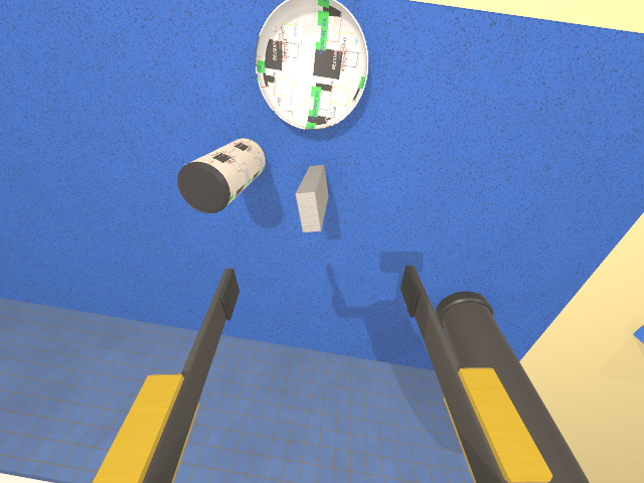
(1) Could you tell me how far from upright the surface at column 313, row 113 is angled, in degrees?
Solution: ~62°
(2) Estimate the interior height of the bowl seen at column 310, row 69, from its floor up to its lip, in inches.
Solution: ~1 inch
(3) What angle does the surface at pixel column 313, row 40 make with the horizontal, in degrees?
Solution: ~0°
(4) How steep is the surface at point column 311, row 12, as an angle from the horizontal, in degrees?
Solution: ~35°
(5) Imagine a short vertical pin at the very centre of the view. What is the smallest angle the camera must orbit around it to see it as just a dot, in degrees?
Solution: ~31°
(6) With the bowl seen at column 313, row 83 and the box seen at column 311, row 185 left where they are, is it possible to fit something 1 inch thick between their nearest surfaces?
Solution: yes
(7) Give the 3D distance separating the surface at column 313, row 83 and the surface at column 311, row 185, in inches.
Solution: ~5 inches
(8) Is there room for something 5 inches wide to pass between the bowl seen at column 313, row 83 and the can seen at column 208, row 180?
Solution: no
